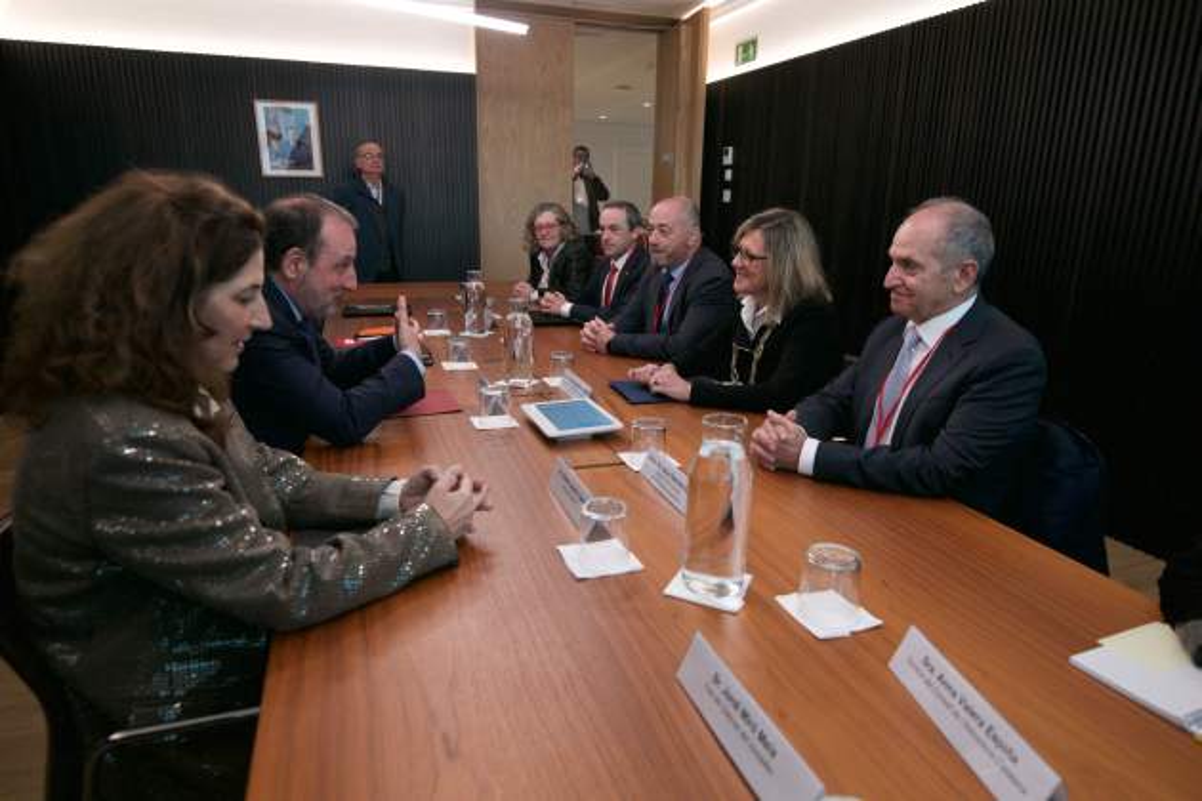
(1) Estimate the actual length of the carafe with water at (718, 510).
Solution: about 0.24 meters
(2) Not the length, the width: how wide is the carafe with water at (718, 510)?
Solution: about 0.08 meters
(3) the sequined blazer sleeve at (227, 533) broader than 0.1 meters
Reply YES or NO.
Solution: YES
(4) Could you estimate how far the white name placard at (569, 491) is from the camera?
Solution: about 1.32 meters
